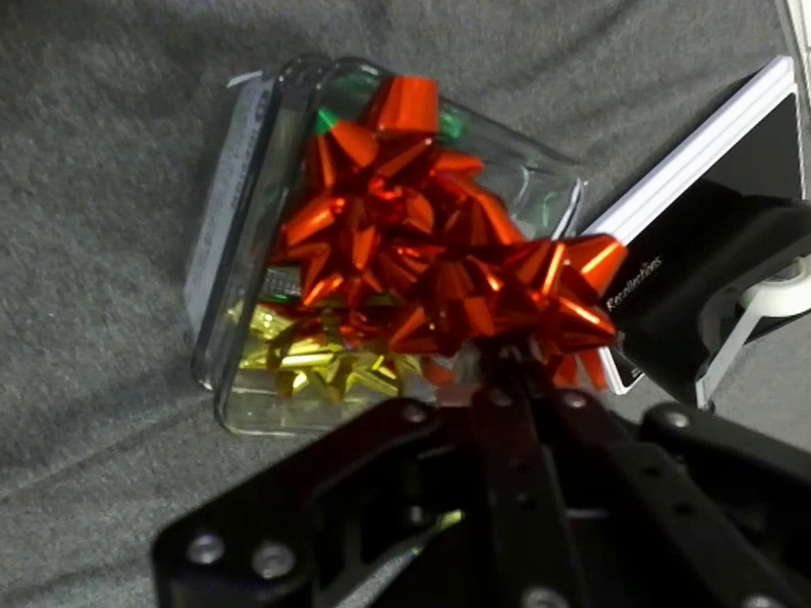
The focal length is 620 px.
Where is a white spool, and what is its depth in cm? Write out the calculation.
Pixel: (786, 294)
Endpoints: (776, 275), (801, 313)
Span in pixels = √((801 − 776)² + (313 − 275)²) = 45 px
Real span ≈ 2.6 cm
Depth = focal length × real span / span in pixels = 620 × 2.6 / 45 = 35.8 cm
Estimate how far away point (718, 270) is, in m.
0.355
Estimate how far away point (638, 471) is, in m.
0.097
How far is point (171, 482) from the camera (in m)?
0.281
